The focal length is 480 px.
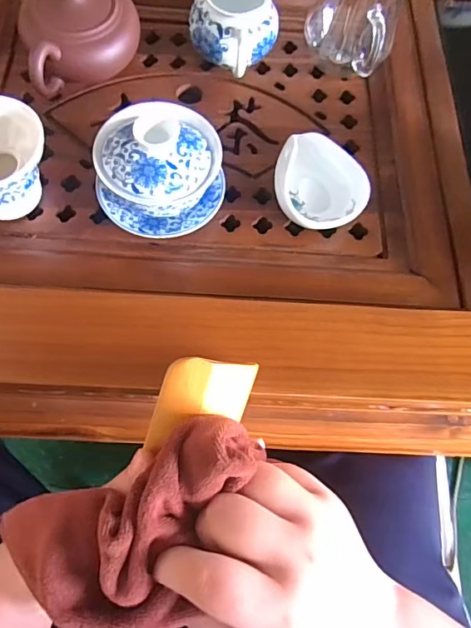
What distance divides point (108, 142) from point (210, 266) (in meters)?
0.120

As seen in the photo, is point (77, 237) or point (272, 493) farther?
point (77, 237)

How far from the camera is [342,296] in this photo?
1.217 ft

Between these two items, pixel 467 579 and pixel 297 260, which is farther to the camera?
pixel 467 579

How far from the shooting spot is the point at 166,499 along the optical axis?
23.3 centimetres

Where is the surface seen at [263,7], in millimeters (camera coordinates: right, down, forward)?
(24, -270, 429)

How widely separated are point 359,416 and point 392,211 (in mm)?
186

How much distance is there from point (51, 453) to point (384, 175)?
0.519m

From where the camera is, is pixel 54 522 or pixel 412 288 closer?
pixel 54 522

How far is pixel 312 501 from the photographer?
0.829 ft

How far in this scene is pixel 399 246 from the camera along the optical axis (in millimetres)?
411

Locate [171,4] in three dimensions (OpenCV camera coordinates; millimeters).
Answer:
(-66, -316, 492)

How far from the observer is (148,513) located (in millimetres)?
227

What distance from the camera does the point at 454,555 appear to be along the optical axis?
102.6 cm

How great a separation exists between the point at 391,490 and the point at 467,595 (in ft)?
2.402

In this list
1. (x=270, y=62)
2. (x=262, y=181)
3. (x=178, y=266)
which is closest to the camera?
(x=178, y=266)

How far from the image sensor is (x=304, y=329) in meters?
0.335

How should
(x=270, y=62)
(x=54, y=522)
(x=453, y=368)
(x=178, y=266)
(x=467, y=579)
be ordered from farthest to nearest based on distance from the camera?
(x=467, y=579), (x=270, y=62), (x=178, y=266), (x=453, y=368), (x=54, y=522)

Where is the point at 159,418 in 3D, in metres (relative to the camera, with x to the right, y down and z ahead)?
(-0.043, 0.058, 0.263)

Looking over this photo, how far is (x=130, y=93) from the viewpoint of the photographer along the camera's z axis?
44.9 cm

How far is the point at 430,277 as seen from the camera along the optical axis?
39.9cm

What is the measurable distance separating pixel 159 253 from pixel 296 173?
0.457ft

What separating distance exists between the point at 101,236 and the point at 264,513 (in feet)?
0.842
